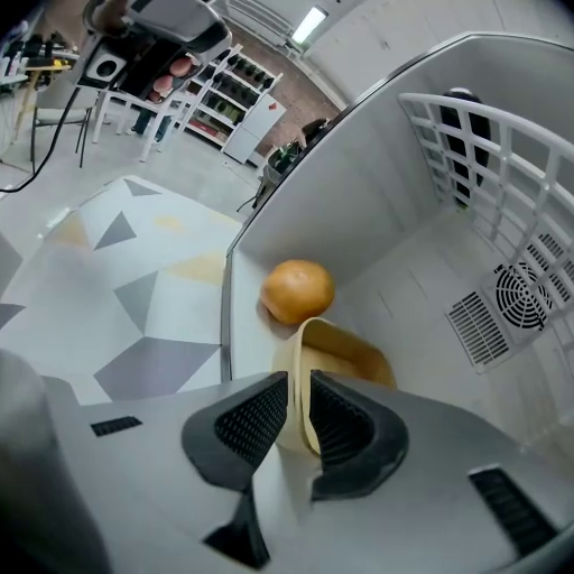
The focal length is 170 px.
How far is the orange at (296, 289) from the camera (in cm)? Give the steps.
Actual span ~ 6.9 cm
Edges: (274, 267), (321, 314)
Span in pixels = sqrt((321 - 274)**2 + (314 - 267)**2) = 66 px
Distance = focal length * actual span / span in pixels = 170 * 6.9 / 66 = 17.8 cm
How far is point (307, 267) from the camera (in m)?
0.181
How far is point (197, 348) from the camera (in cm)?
16.2
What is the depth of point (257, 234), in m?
0.200
